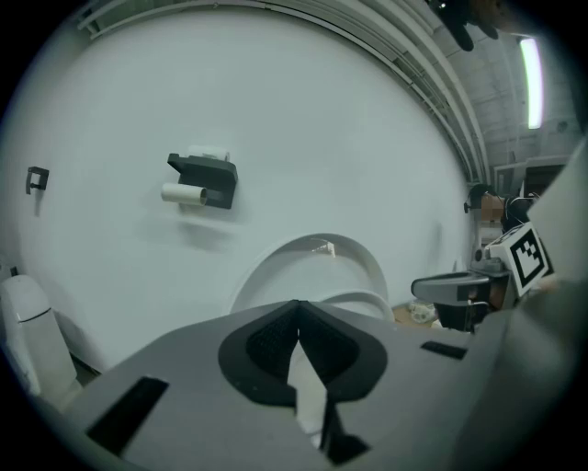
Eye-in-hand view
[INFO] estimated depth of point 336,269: 10.3 inches
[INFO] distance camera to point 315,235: 8.8 inches
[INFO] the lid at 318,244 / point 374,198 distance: 17.8 inches
